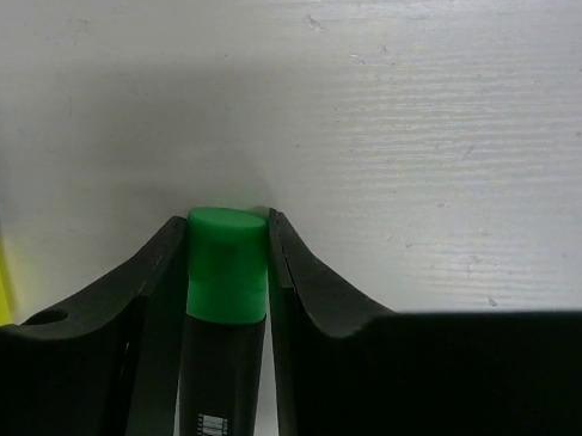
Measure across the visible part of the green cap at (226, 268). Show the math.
Real size ≈ 3.4 cm
Opposite edges: (226, 322), (228, 209)
Apparent size = sqrt((228 - 226)^2 + (322 - 209)^2) = 113 px
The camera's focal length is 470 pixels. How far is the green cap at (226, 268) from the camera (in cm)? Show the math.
Distance = focal length * real size / apparent size = 470 * 3.4 / 113 = 14.1 cm
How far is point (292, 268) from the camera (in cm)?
9.7
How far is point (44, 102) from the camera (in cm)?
14.8
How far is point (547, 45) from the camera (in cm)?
13.4
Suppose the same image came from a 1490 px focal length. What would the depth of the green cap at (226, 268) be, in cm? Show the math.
Distance = focal length * real size / apparent size = 1490 * 3.4 / 113 = 44.8 cm
